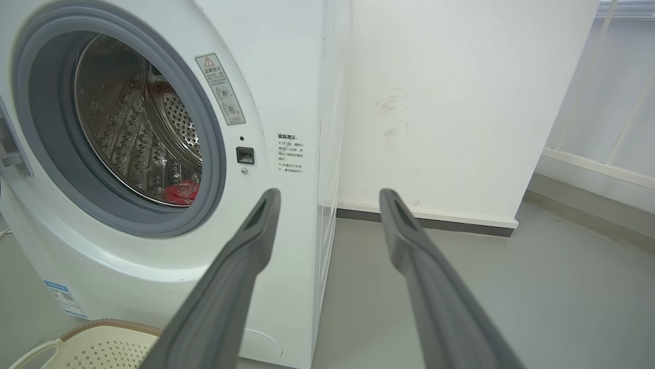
1. Tell me the distance from the camera to point 520,329. Answer in centimetres. Return JSON.
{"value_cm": 63}
2. Which is nearer in depth, point 228,74 or point 375,216? Return JSON.
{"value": "point 228,74"}
3. Could you work out the distance between point 562,217 and point 228,74? Answer in centimetres. Return JSON.
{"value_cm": 148}
